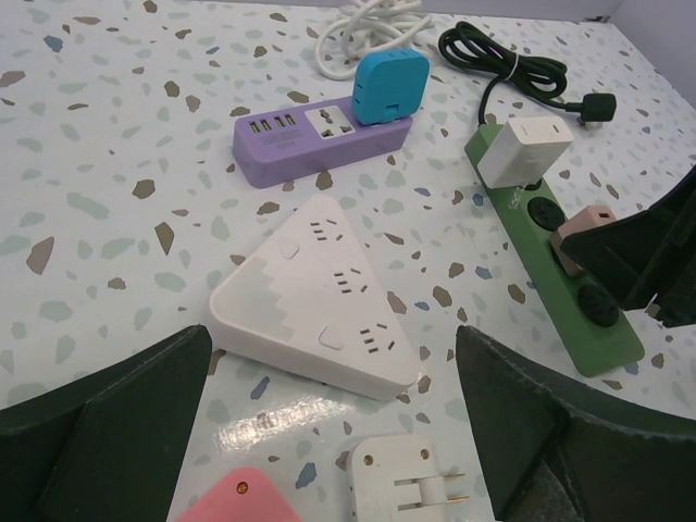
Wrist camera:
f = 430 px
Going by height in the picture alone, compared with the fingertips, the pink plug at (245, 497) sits lower.
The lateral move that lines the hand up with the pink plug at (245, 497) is 2 inches to the left.
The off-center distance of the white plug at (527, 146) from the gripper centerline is 6 inches to the right.
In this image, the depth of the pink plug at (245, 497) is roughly 9 inches.
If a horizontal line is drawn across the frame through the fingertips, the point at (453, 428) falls below it.
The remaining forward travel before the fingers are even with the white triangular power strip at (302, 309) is 3 inches.
